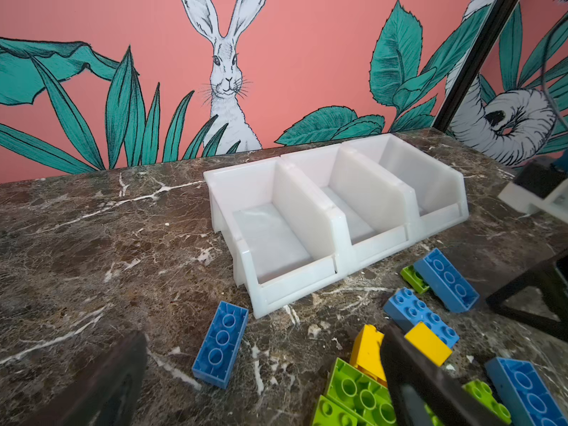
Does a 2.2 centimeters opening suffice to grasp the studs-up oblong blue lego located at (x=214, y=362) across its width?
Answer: Nope
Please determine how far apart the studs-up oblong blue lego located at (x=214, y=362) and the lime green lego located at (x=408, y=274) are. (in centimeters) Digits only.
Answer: 25.4
